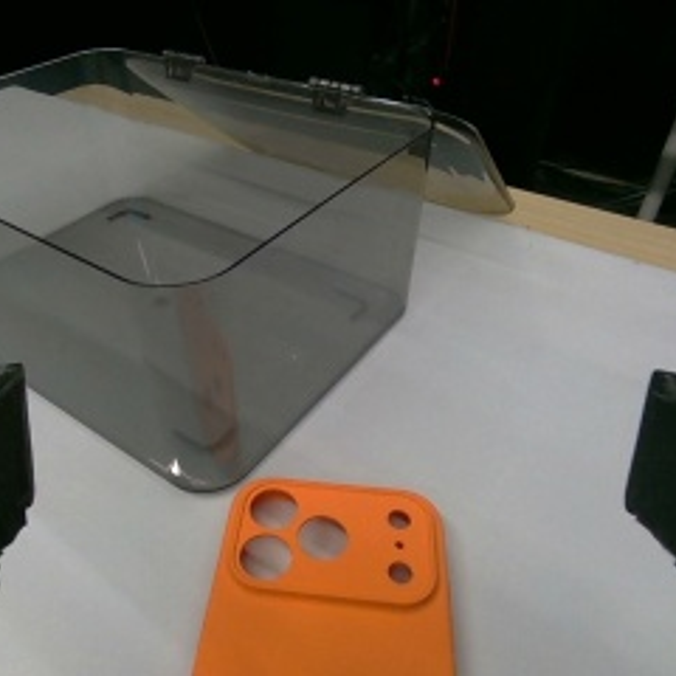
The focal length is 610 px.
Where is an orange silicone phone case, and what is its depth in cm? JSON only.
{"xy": [330, 578], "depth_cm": 19.2}
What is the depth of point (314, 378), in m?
0.257
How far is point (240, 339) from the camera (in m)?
0.197
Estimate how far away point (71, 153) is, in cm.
38.2
